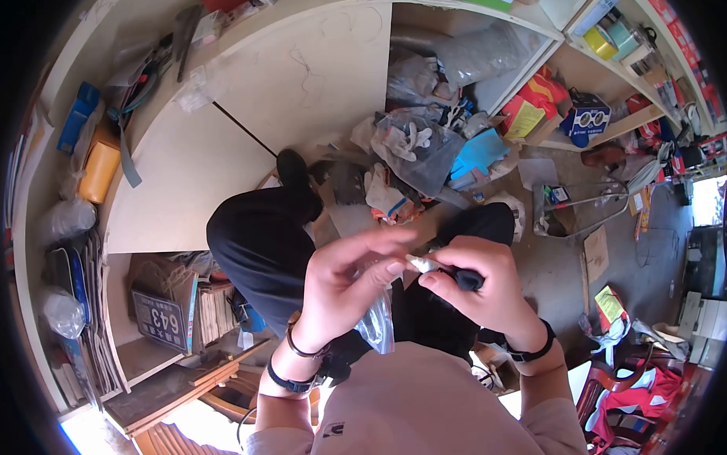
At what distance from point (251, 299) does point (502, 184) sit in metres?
1.195

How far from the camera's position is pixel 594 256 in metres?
1.028

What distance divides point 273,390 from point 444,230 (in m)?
0.720

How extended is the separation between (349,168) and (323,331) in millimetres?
593

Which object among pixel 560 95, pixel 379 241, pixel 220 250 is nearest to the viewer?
pixel 379 241

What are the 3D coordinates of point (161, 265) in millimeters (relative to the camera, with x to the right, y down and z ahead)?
(-666, 126, 582)

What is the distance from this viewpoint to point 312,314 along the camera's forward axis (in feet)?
0.682

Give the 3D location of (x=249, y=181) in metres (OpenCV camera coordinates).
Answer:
(-0.415, -0.164, 0.801)

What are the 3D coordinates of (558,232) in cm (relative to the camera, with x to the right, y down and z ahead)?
(105.5, 2.7, 100.1)

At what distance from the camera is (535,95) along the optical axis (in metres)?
0.604

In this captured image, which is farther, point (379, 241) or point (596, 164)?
point (596, 164)

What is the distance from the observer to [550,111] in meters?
0.606

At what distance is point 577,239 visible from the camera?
97.3cm

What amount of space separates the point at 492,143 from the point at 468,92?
0.326 meters

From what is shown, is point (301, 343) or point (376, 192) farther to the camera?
point (376, 192)

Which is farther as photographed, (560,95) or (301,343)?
(560,95)

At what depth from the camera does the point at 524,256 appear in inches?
42.07

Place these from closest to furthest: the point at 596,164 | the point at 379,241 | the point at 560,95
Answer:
1. the point at 379,241
2. the point at 560,95
3. the point at 596,164

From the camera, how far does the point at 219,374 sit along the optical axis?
1.991ft

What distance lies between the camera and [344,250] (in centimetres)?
19.2

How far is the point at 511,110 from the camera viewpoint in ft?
2.600

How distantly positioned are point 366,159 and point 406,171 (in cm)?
13.9

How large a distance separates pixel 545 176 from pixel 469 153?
0.670 meters
